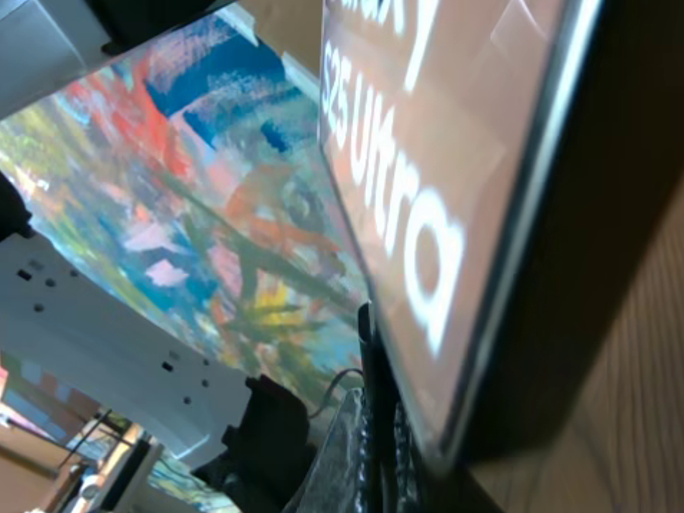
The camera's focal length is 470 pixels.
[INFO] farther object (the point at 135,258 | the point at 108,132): point at 135,258
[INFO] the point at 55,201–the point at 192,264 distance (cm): 39
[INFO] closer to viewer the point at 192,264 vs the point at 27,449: point at 192,264
